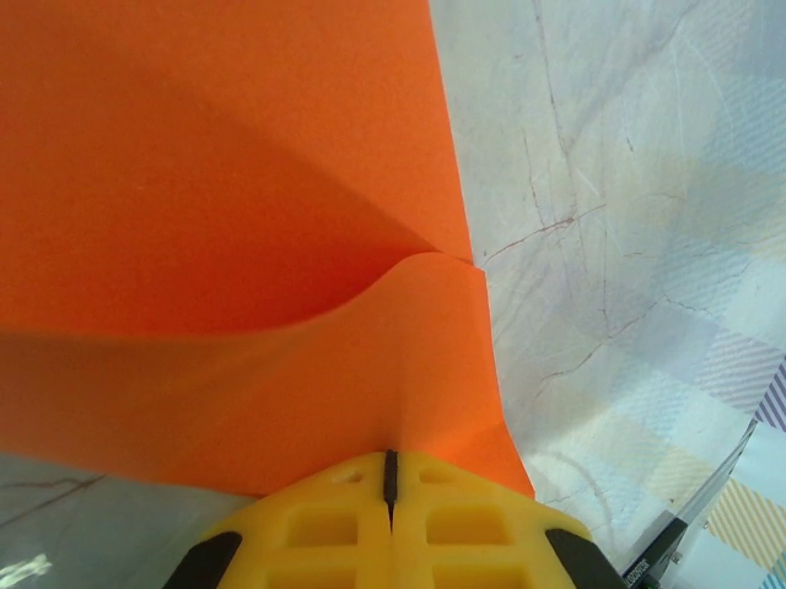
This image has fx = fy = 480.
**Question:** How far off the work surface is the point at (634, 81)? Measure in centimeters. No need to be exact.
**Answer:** 0

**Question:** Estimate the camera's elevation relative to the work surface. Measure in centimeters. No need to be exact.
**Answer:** 5

